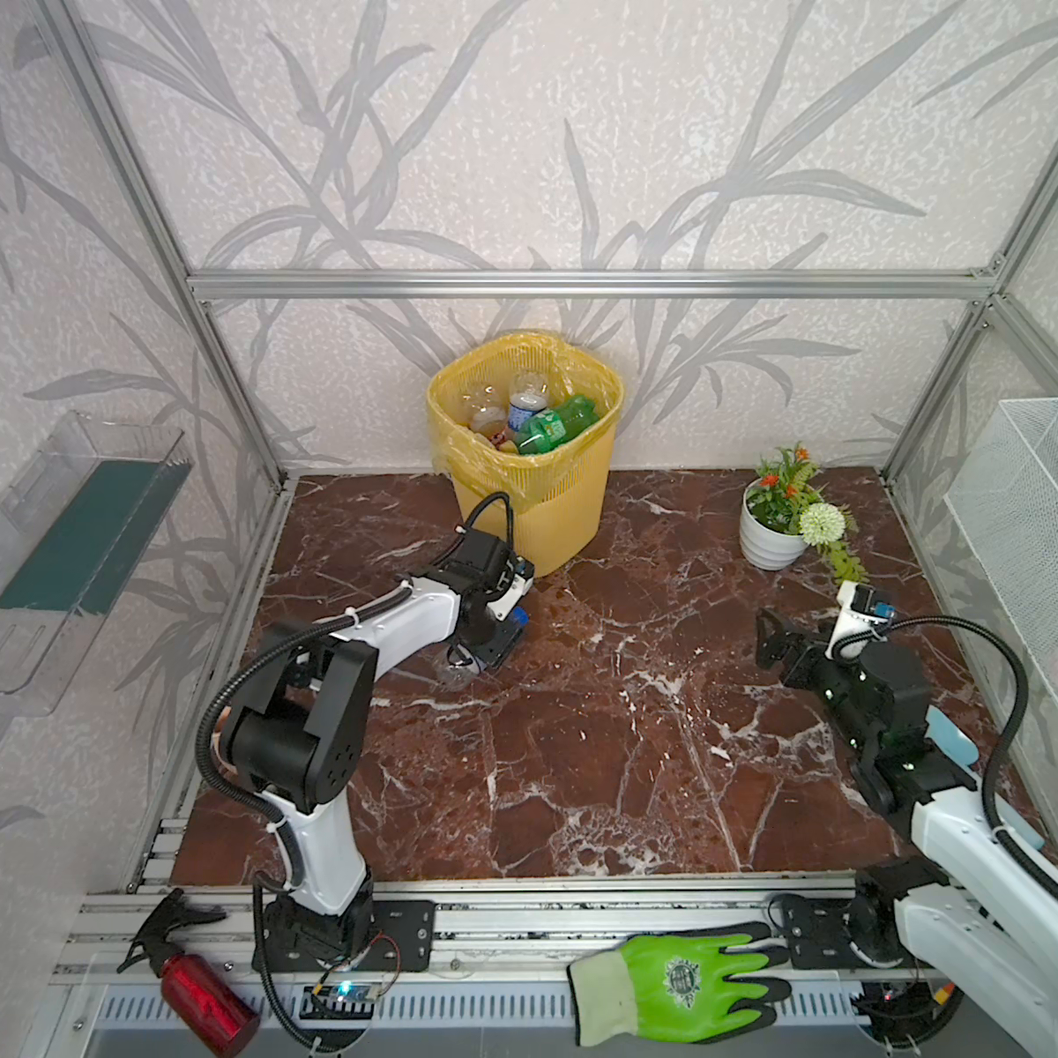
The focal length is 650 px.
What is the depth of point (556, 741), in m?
0.905
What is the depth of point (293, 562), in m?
1.107
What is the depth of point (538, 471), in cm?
86.1
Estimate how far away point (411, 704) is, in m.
0.941
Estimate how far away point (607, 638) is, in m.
1.011
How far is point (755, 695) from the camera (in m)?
0.948
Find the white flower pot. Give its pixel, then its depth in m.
(771, 548), 1.029 m
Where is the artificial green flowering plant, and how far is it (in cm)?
(787, 498), 99.1 cm
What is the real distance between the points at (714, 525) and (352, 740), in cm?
80.7
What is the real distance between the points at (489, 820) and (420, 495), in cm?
60.4
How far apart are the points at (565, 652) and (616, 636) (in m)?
0.086
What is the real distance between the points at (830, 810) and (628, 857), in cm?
27.0
